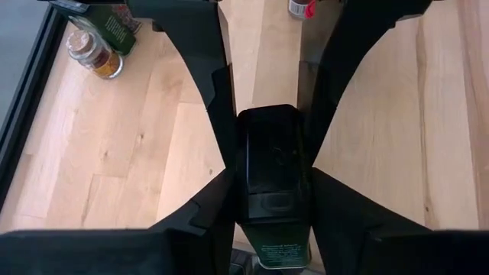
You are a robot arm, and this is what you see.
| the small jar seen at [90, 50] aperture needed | 39 mm |
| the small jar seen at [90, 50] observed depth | 292 mm |
